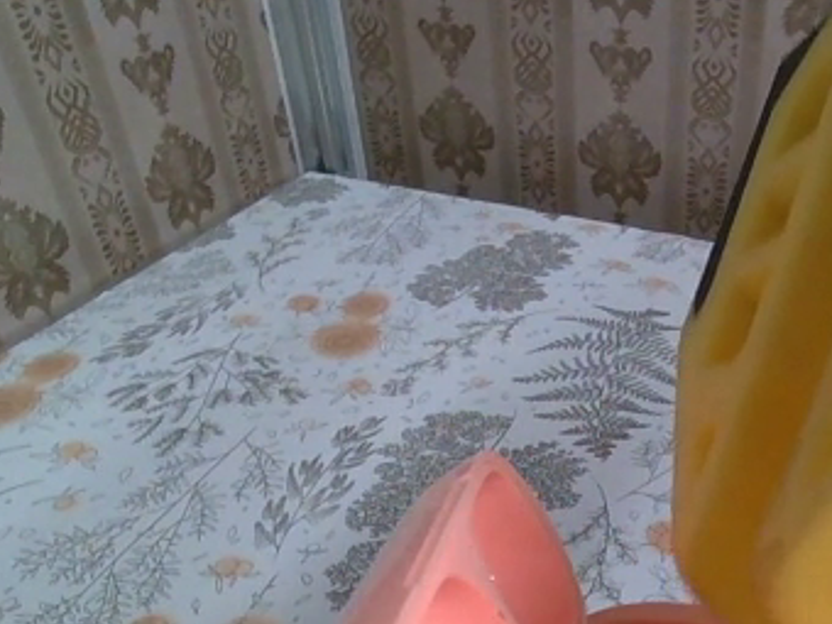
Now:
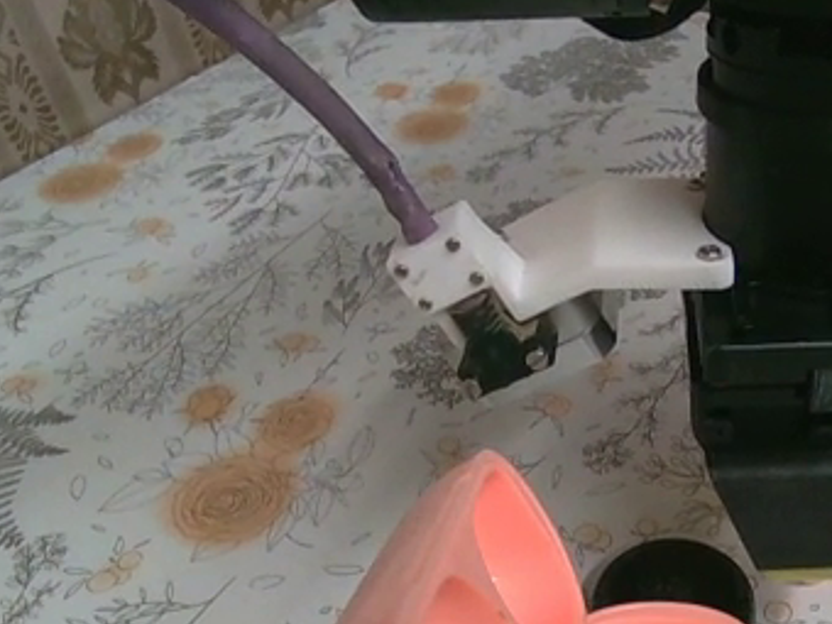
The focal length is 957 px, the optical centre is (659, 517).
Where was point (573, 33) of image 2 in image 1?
[474, 241]
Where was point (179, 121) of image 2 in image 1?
[96, 338]
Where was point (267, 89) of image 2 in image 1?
[182, 303]
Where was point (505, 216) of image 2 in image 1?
[422, 429]
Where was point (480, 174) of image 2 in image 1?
[395, 387]
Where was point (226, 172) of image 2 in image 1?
[147, 391]
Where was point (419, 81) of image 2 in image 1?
[330, 293]
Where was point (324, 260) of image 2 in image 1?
[251, 480]
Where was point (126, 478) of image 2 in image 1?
out of view
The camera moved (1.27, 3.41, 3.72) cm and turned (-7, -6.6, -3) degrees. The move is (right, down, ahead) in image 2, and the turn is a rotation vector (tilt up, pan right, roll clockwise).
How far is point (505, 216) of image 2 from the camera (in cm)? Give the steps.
In image 1: (422, 429)
Lens distortion: small
With the camera's turn undone = (422, 429) rotated by (7, 6.6, 3) degrees = (541, 303)
Shift in y = 303 - 216 = 87 px
Pixels from centre = 303 - 517 = -214 px
Depth = (focal length * move down - pixels from centre * move ahead) / shift = (957 * 3.41 - (-214) * 3.72) / 87 = (3263.37 - (-796.08)) / 87 = 4059.45 / 87 = 46.7 cm
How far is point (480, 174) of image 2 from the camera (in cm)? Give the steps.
In image 1: (395, 387)
Lens distortion: small
With the camera's turn undone = (395, 387) rotated by (7, 6.6, 3) degrees = (516, 259)
Shift in y = 259 - 174 = 85 px
Pixels from centre = 259 - 517 = -258 px
Depth = (focal length * move down - pixels from centre * move ahead) / shift = (957 * 3.41 - (-258) * 3.72) / 85 = (3263.37 - (-959.76)) / 85 = 4223.13 / 85 = 49.7 cm
